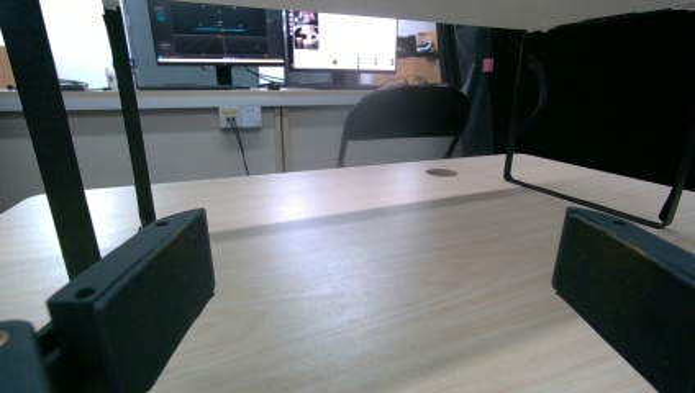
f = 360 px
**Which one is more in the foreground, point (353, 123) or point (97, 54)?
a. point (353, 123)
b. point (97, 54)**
a.

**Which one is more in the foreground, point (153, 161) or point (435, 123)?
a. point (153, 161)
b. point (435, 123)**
b.

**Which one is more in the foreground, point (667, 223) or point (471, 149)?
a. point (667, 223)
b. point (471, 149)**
a.

